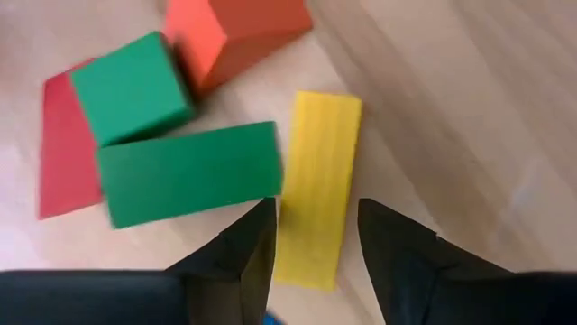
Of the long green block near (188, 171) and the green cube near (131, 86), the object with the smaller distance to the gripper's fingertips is the long green block.
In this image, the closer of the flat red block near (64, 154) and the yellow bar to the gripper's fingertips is the yellow bar.
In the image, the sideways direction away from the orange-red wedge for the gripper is right.
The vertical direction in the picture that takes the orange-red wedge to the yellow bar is down.
